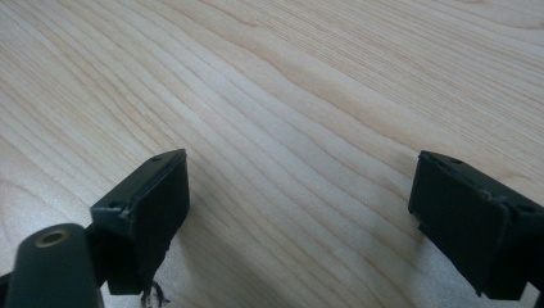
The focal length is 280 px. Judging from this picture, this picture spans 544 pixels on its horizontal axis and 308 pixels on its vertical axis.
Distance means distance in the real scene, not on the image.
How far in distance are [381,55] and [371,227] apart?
3.26 inches

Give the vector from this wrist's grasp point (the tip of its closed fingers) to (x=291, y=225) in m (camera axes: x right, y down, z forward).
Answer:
(-0.002, 0.019, -0.013)

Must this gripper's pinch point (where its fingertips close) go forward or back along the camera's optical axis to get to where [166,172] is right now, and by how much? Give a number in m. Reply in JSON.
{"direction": "back", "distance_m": 0.034}

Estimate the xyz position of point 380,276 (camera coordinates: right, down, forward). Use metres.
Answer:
(0.035, 0.040, 0.090)

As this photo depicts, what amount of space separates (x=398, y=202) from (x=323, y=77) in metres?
0.063

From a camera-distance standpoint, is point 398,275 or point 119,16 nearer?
point 398,275

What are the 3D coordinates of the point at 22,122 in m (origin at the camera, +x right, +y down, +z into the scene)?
(-0.109, -0.014, 0.122)

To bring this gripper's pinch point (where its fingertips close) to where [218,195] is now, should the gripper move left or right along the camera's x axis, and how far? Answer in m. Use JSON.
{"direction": "left", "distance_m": 0.029}

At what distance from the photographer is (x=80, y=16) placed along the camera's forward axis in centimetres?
14.8

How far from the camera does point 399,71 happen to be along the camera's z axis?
129 millimetres

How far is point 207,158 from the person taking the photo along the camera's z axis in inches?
4.46

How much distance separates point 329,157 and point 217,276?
6.0cm

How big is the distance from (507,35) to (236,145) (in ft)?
0.466

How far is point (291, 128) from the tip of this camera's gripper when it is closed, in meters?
0.018

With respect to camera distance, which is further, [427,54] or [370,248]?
[427,54]

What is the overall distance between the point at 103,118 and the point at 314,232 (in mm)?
102

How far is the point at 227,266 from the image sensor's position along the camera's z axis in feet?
0.307

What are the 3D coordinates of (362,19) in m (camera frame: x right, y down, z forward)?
(0.047, -0.069, 0.143)

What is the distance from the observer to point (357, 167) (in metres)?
0.110

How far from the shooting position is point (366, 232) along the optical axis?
9.8 cm

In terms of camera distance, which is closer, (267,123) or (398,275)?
(398,275)

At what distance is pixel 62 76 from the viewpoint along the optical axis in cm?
13.2

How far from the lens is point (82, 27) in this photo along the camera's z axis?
0.475 feet

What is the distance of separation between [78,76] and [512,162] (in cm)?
19.2

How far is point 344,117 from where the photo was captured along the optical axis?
0.120 m
